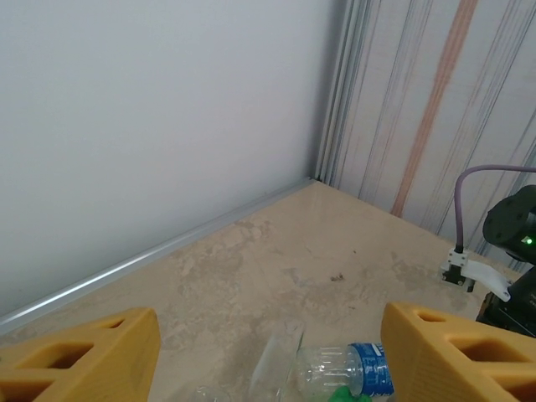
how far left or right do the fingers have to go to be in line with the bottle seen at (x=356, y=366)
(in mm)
right by 116
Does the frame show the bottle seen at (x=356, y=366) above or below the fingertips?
below
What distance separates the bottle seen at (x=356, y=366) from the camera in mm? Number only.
417
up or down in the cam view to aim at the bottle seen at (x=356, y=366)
down
